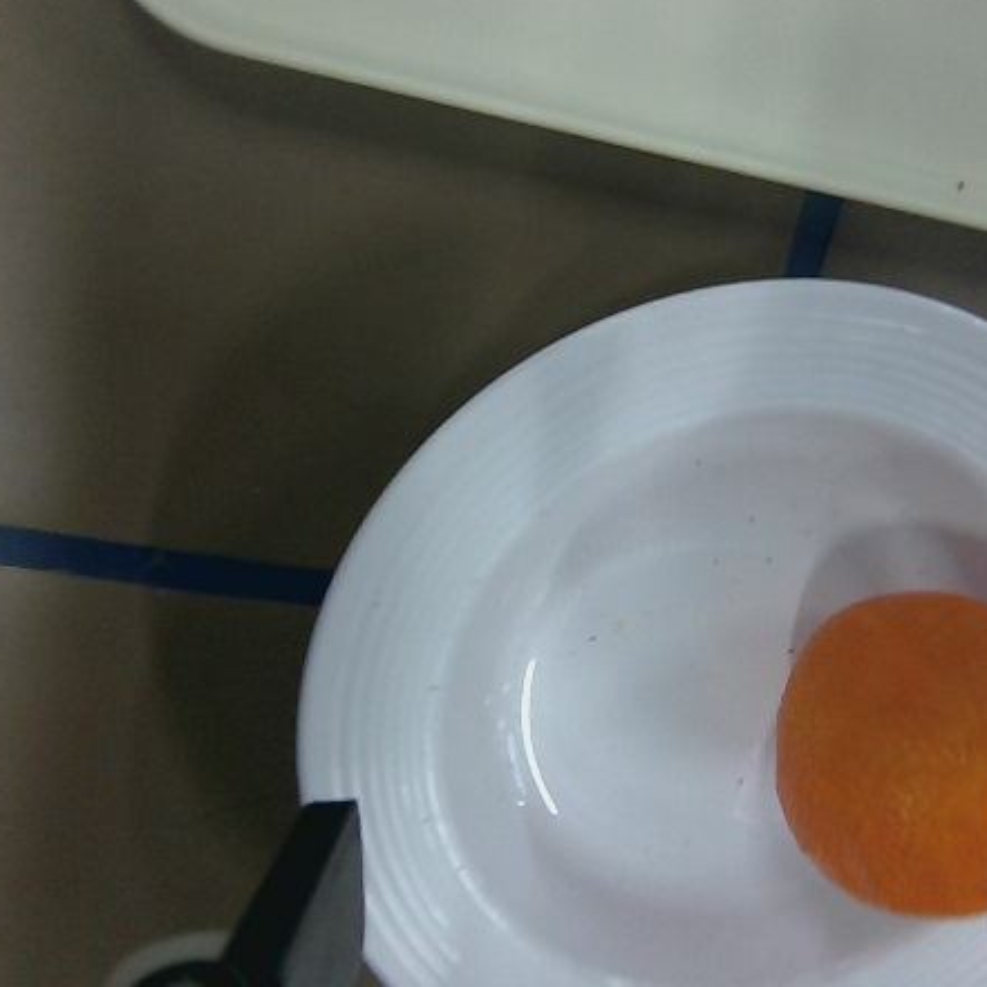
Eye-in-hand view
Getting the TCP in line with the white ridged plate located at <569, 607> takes 18 mm left and 9 mm up.
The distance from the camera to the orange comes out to 219 mm.
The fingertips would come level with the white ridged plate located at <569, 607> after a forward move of 95 mm.
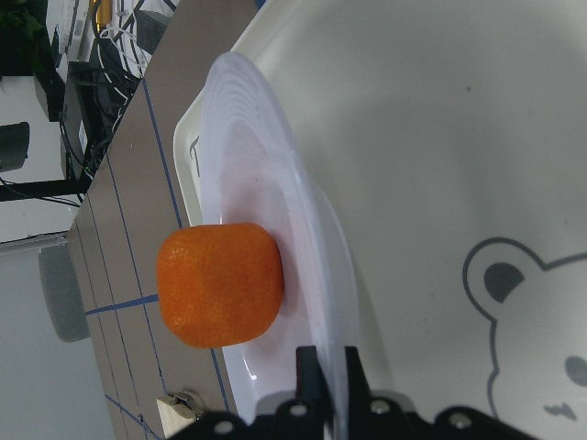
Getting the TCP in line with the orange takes 53 mm left and 23 mm up.
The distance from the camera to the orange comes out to 227 mm.
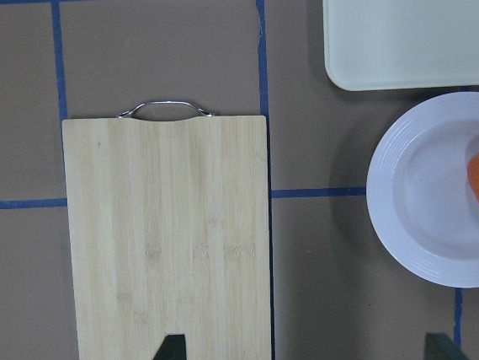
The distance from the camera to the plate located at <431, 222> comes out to 473 mm.
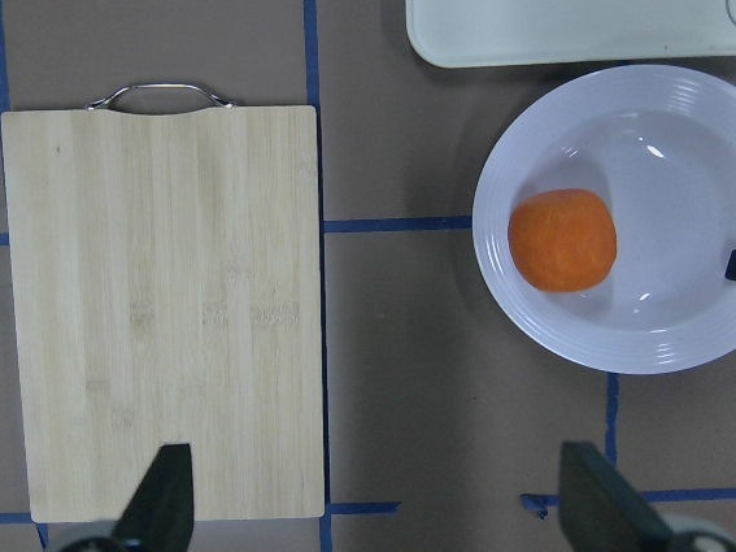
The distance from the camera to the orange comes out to 444 mm.
